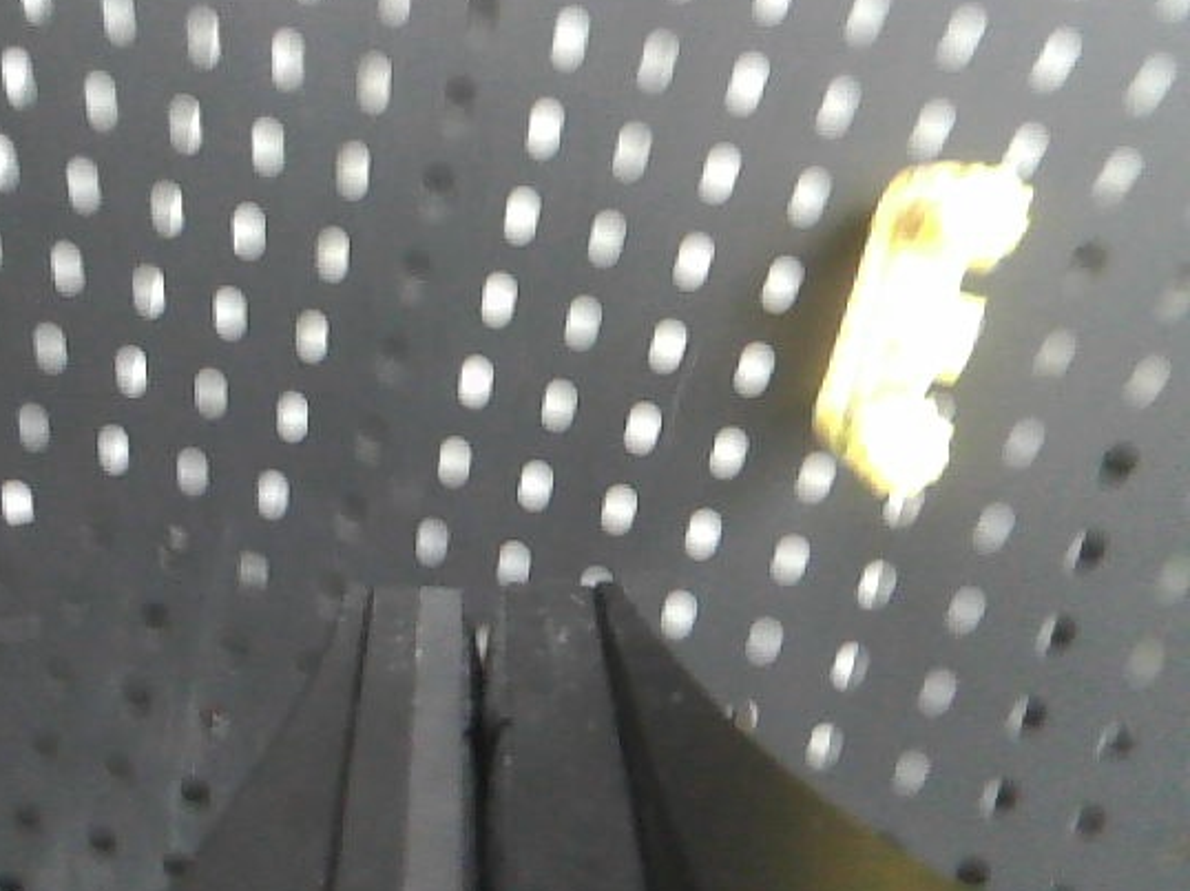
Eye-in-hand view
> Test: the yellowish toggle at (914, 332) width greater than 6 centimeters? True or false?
False.
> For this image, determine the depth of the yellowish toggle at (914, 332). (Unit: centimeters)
18.9 centimeters.
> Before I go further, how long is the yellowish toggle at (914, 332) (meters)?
0.059 meters.
